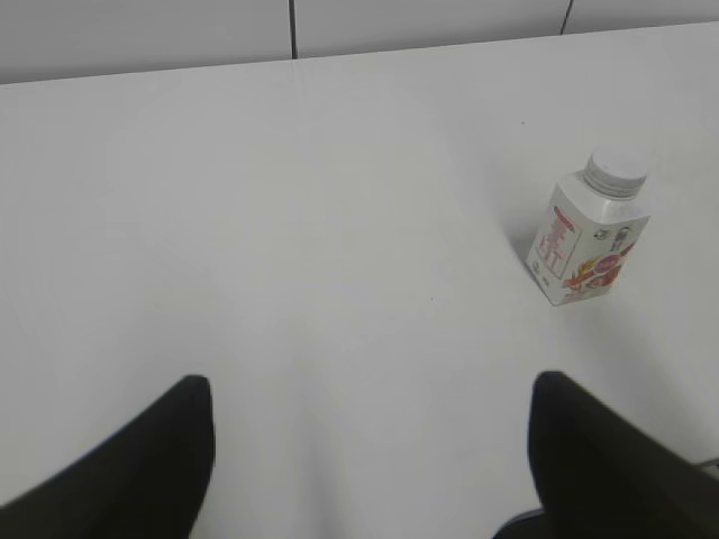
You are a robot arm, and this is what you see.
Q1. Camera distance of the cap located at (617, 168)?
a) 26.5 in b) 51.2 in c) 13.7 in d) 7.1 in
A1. c

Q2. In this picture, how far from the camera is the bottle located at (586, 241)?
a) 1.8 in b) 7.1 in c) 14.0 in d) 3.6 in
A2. c

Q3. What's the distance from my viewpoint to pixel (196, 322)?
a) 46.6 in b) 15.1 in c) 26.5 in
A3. b

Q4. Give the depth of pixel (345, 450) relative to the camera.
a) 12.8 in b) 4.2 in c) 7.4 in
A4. a

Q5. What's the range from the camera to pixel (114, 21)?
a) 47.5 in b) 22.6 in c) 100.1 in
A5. b

